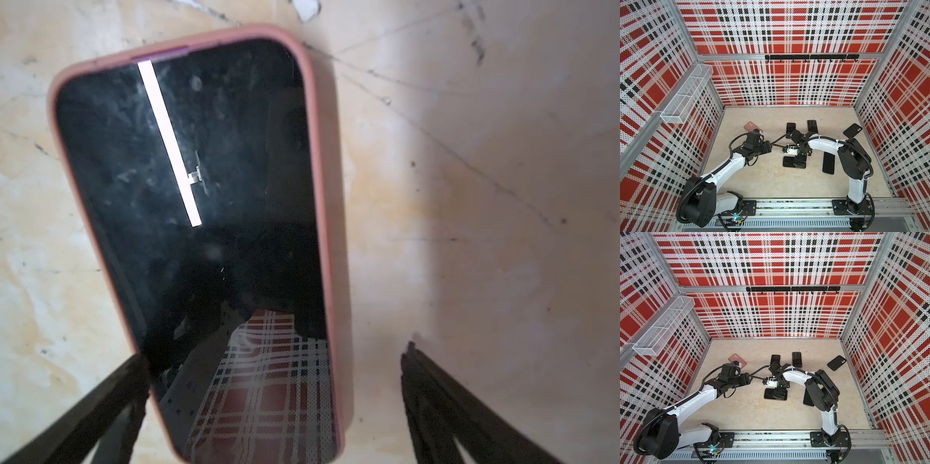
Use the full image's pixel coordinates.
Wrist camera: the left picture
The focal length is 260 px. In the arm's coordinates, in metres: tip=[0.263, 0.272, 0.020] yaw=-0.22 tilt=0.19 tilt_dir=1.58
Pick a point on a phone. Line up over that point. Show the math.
Phone: at (204, 225)
Going straight down, the gripper lands at: (271, 367)
Error right in the picture ≈ -0.022 m
Error up in the picture ≈ 0.052 m
Picture right, in the arm's axes = (cos(yaw), sin(yaw)) = (cos(-0.22), sin(-0.22)) = (0.976, -0.218)
Picture up, in the arm's axes = (-sin(yaw), cos(yaw)) = (0.218, 0.976)
Move = error right × picture right + error up × picture up = -0.022 × (0.976, -0.218) + 0.052 × (0.218, 0.976) = (-0.010, 0.056) m
New position = tip + move = (0.263, 0.272) + (-0.010, 0.056) = (0.253, 0.328) m
Length of the move = √((-0.010)² + 0.056²) = 0.057 m
Lined up before moving (within 0.02 m)? 0.057 ≥ 0.02, so no
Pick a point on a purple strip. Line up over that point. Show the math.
Purple strip: at (160, 55)
Going straight down, the gripper lands at: (271, 367)
Error right in the picture ≈ -0.029 m
Error up in the picture ≈ 0.096 m
Picture right, in the arm's axes = (cos(yaw), sin(yaw)) = (cos(-0.22), sin(-0.22)) = (0.976, -0.218)
Picture up, in the arm's axes = (-sin(yaw), cos(yaw)) = (0.218, 0.976)
Move = error right × picture right + error up × picture up = -0.029 × (0.976, -0.218) + 0.096 × (0.218, 0.976) = (-0.007, 0.100) m
New position = tip + move = (0.263, 0.272) + (-0.007, 0.100) = (0.256, 0.372) m
Length of the move = √((-0.007)² + 0.100²) = 0.100 m
Lined up before moving (within 0.02 m)? 0.100 ≥ 0.02, so no
